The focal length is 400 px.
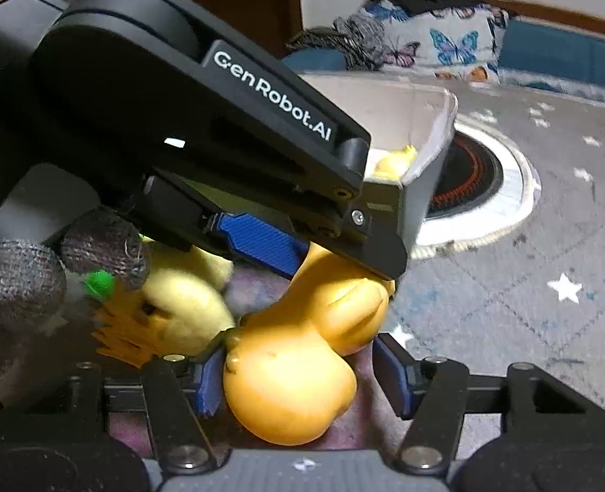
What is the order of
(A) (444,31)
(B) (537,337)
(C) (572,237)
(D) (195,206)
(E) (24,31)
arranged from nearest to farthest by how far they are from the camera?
(E) (24,31), (D) (195,206), (B) (537,337), (C) (572,237), (A) (444,31)

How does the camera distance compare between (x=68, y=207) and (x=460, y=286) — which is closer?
(x=68, y=207)

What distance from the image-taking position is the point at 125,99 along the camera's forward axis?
7.7cm

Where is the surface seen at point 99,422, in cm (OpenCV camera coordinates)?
(-3.8, 3.3, 6.3)

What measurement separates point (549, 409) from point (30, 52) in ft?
0.455

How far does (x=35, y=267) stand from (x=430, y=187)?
0.666ft

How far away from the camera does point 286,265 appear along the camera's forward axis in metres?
0.181

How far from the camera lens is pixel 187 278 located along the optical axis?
0.174 m

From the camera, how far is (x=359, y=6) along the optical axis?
1.817m

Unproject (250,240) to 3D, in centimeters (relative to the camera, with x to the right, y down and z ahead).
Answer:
(-2.2, -0.2, 16.9)

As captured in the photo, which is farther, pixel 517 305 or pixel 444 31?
pixel 444 31

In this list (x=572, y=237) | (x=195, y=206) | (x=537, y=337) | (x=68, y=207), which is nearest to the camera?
(x=68, y=207)

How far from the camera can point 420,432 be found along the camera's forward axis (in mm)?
63

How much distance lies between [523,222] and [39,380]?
1.123 feet

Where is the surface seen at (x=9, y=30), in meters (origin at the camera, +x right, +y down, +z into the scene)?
(-0.065, -0.048, 0.061)

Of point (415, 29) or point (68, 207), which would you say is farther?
point (415, 29)

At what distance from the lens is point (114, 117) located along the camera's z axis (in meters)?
0.084

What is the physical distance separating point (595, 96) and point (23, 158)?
2110 millimetres

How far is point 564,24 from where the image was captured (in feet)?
5.192

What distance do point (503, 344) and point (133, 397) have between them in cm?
17.7

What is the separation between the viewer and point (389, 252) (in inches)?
5.99

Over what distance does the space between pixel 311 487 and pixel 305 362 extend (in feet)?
0.252

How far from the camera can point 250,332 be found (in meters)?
0.134
